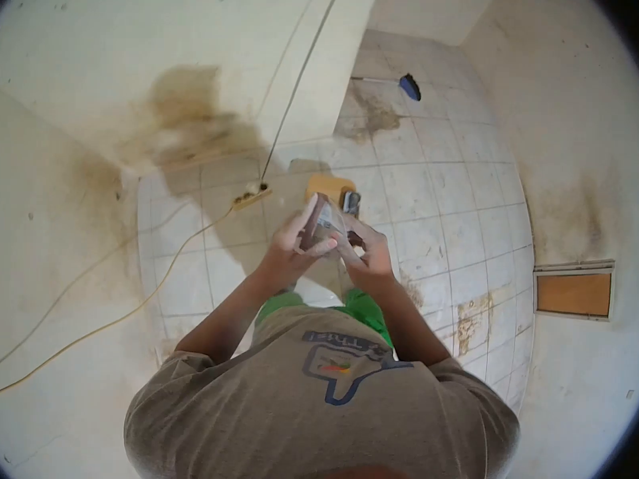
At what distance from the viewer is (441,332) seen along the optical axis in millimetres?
1482

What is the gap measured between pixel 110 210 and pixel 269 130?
3.464 feet

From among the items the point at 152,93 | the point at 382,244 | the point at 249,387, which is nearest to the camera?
the point at 249,387

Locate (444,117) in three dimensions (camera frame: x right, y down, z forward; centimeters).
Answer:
(103.2, -97.1, 162.3)

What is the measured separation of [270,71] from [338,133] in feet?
2.675

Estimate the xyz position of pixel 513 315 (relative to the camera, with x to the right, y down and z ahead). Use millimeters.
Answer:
(1674, 644, 1536)

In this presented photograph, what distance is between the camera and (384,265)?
1.198 ft

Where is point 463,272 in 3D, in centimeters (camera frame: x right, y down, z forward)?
(103.1, 23.6, 153.3)

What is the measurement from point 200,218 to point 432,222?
1515mm

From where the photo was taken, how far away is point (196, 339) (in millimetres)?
375

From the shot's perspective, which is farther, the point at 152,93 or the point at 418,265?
the point at 418,265

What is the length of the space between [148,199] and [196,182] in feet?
1.239

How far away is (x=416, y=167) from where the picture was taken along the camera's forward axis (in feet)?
5.026

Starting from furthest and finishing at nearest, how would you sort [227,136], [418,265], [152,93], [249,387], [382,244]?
[418,265], [227,136], [152,93], [382,244], [249,387]

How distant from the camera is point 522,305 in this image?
1.546m

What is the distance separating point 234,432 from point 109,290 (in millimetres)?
1238

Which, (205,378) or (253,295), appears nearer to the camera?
(205,378)

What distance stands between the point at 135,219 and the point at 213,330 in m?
1.369

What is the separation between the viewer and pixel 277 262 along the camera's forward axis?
1.231 ft

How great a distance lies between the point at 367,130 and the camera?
1.544m

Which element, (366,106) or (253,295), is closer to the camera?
(253,295)

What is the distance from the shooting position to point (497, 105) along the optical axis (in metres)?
1.687

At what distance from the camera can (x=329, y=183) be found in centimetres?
117.6
